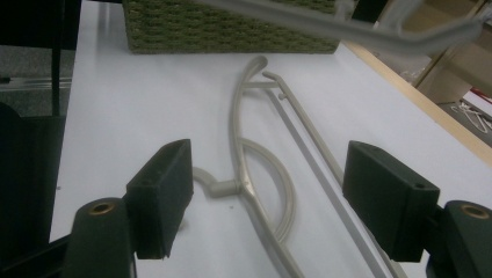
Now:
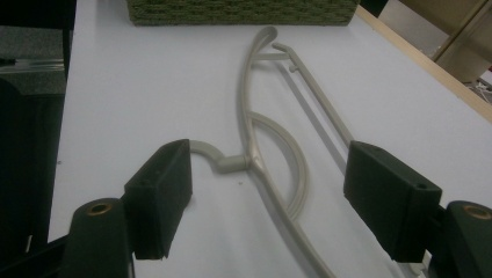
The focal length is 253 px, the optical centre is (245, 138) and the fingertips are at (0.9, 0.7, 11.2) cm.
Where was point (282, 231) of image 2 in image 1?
[270, 254]
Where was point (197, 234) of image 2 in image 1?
[190, 257]
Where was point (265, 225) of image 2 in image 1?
[254, 248]
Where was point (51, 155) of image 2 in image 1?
[50, 180]
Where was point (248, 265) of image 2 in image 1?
out of view
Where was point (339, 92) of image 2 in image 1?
[325, 118]
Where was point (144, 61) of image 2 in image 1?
[141, 88]
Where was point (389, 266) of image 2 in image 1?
out of view
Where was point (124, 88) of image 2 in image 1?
[122, 114]
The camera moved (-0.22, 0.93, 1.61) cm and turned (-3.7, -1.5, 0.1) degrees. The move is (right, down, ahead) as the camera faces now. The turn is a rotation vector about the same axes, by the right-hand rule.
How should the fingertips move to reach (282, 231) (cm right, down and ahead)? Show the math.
Match in image 1: (270, 254)
Lens distortion: small
Without the rotation = (270, 254) rotated by (3.7, 1.5, -0.1) degrees = (276, 235)
Shift in x = 276 - 282 = -6 px, too small to triangulate
Depth ≈ 19.6 cm
Right of the camera = (x - centre x) * depth / focal length = (282 - 245) * 19.6 / 253 = 2.9 cm
Down from the camera = (y - centre y) * depth / focal length = (231 - 138) * 19.6 / 253 = 7.2 cm
From the fingertips = (right, down, depth) - fingertips = (2.9, 7.2, 19.6) - (0.9, 0.7, 11.2) = (2.0, 6.5, 8.4) cm
Would the fingertips close on that exact spot? no
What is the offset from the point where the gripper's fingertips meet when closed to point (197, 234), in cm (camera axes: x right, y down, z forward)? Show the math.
Match in image 1: (190, 257)
Lens distortion: small
Without the rotation = (190, 257) rotated by (3.7, 1.5, -0.1) degrees = (198, 237)
Shift in y = 237 - 234 = 3 px, too small to triangulate
Depth ≈ 18.4 cm
Right of the camera = (x - centre x) * depth / focal length = (197 - 245) * 18.4 / 253 = -3.5 cm
Down from the camera = (y - centre y) * depth / focal length = (234 - 138) * 18.4 / 253 = 7.0 cm
From the fingertips = (right, down, depth) - fingertips = (-3.5, 7.0, 18.4) - (0.9, 0.7, 11.2) = (-4.4, 6.3, 7.2) cm
Would the fingertips close on that exact spot? no
